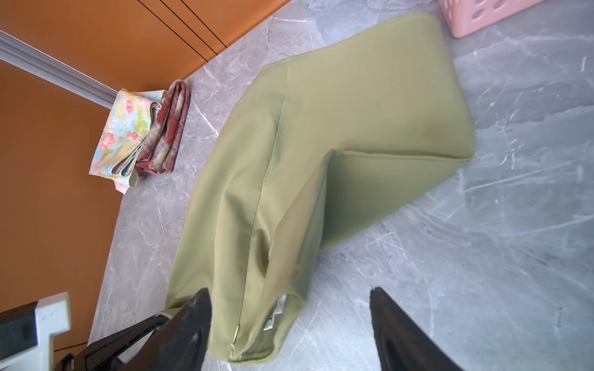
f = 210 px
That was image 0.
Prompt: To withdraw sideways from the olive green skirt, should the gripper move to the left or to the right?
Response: left

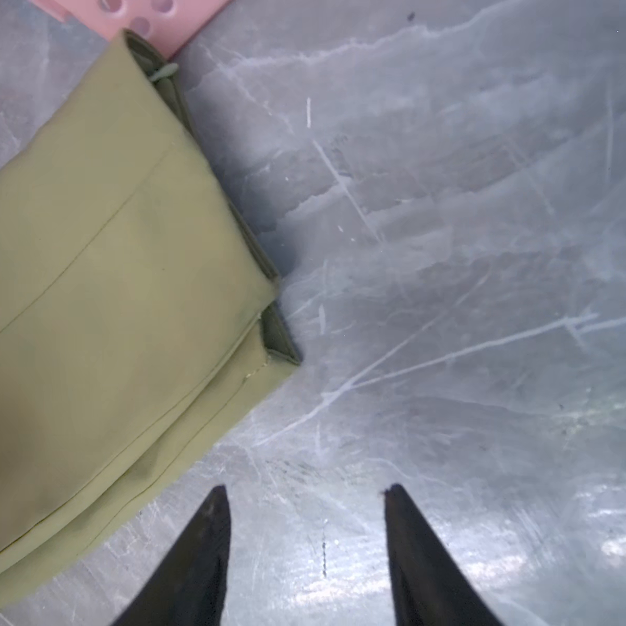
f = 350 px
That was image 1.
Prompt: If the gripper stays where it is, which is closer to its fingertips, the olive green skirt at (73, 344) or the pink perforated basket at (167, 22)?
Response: the olive green skirt

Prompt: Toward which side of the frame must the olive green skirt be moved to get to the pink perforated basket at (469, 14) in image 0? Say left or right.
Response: right

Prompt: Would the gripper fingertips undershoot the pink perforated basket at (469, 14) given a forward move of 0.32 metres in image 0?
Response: nope

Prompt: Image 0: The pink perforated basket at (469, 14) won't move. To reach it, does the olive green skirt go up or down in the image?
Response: up

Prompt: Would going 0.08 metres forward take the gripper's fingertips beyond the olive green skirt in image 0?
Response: nope

